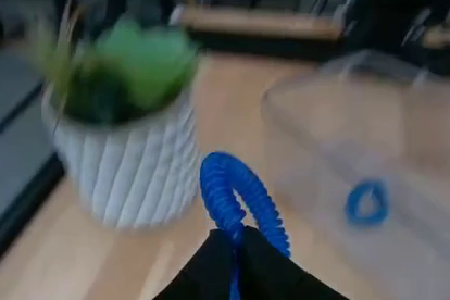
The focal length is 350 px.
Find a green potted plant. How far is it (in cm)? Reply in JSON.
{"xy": [119, 121], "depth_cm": 26.8}
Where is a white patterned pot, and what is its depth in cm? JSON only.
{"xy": [130, 161], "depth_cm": 28.6}
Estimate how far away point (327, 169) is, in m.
0.395
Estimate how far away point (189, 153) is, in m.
0.326
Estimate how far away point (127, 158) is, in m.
0.283
